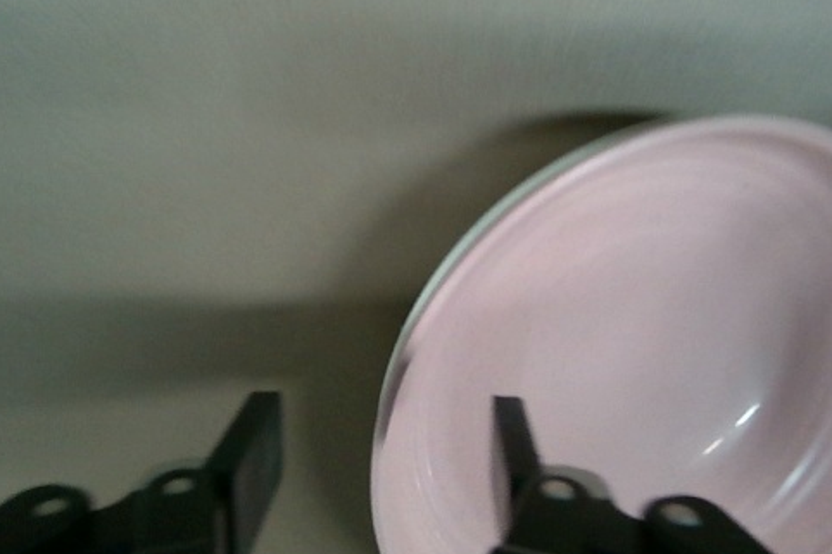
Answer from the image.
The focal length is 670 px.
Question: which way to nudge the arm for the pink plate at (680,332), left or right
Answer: Right.

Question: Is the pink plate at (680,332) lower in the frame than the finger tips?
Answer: No.

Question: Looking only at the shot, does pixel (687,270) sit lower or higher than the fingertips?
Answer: Higher.

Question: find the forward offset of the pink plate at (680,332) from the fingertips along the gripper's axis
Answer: Roughly 53 millimetres.

